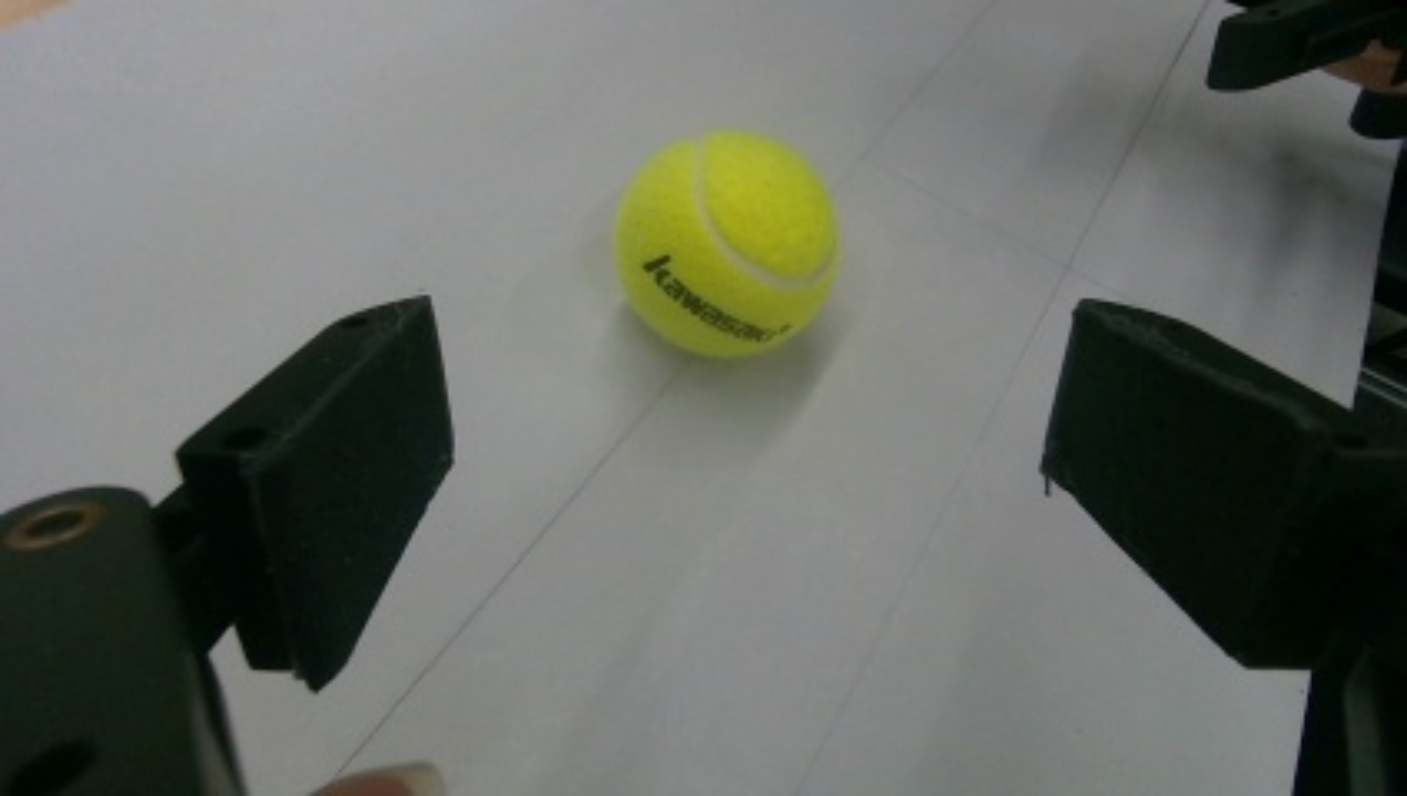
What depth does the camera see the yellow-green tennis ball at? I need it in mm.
188

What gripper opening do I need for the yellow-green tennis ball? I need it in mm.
63

